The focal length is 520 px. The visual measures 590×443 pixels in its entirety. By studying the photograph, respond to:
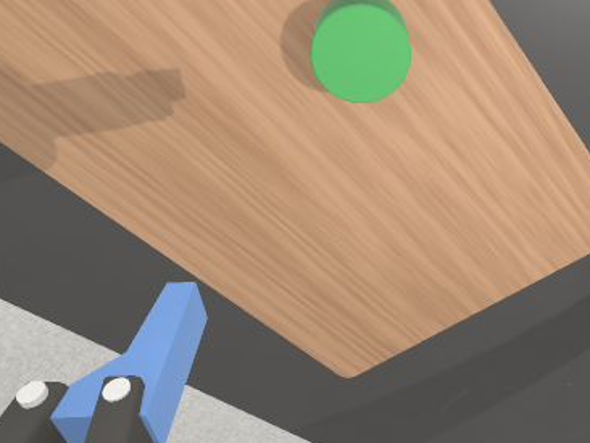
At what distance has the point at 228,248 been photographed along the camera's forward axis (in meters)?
0.407

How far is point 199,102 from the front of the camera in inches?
13.12

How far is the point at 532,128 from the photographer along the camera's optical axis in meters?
0.314

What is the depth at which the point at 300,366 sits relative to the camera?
1.610 feet

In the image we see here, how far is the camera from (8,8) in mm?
312

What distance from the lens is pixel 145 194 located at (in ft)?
1.257

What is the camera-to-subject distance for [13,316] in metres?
1.734

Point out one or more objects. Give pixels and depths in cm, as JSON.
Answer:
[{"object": "cylinder", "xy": [360, 47], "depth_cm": 27.1}]

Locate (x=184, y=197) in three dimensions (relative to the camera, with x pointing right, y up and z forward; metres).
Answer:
(-0.075, 0.018, 0.381)

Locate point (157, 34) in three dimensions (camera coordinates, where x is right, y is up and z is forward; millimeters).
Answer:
(-77, 107, 310)

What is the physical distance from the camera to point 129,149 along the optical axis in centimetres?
36.1
